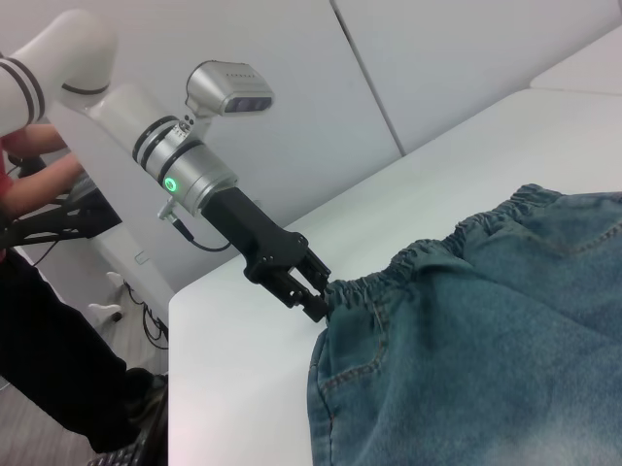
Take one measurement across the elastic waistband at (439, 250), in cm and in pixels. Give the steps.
True size ≈ 22.9 cm
Endpoints: (330, 306), (557, 192)
Size in the image = √((557 − 330)² + (306 − 192)²) = 254 px
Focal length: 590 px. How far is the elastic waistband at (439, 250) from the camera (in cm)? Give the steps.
Distance from the camera = focal length × true size ÷ size in the image = 590 × 22.9 ÷ 254 = 53.2 cm
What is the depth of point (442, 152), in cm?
80.5
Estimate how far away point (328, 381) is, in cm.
46.3
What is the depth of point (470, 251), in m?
0.52
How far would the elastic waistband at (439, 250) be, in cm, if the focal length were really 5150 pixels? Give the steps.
Distance from the camera = focal length × true size ÷ size in the image = 5150 × 22.9 ÷ 254 = 464.3 cm
